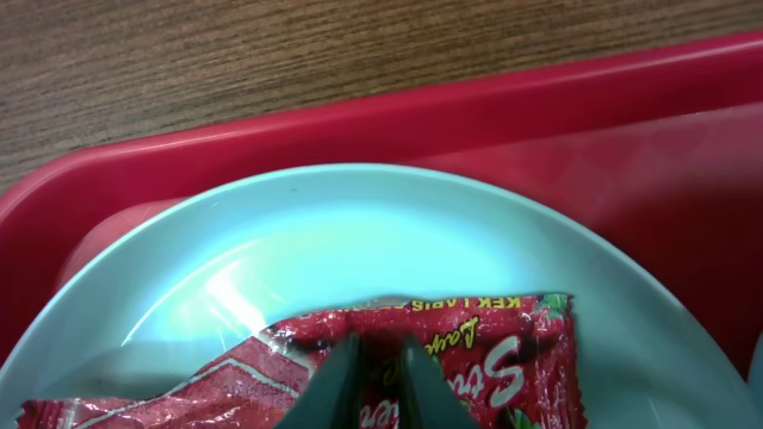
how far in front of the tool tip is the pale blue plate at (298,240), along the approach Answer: 14 millimeters.
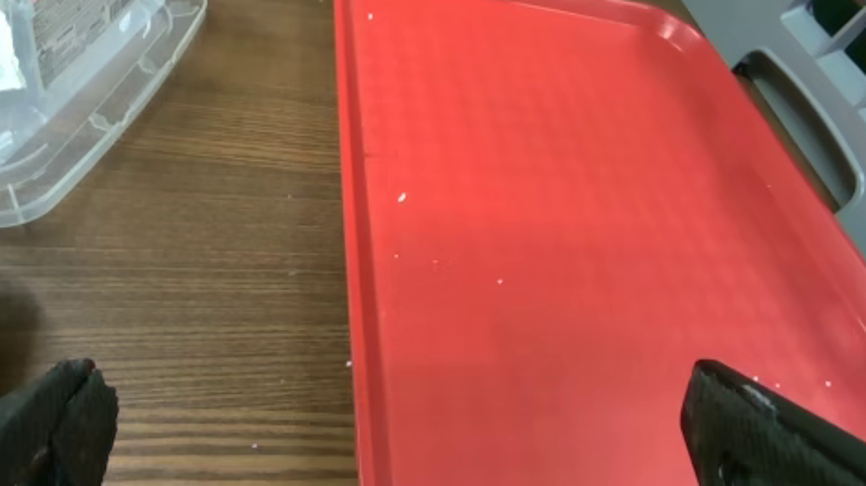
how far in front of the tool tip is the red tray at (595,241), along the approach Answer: 191 millimeters.
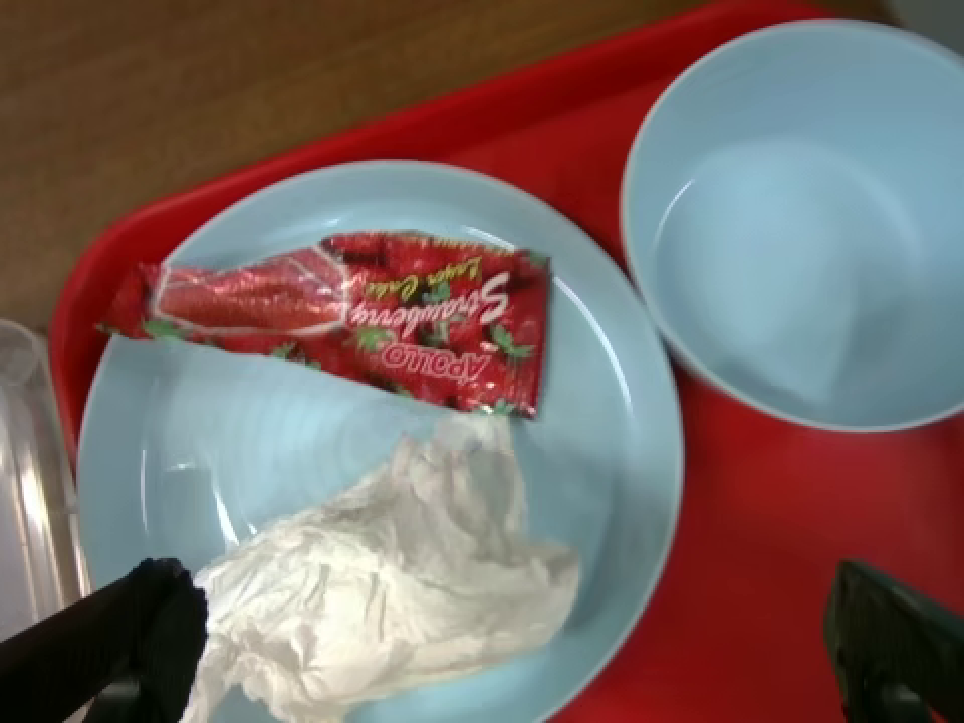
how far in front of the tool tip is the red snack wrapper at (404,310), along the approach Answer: 127 millimeters.
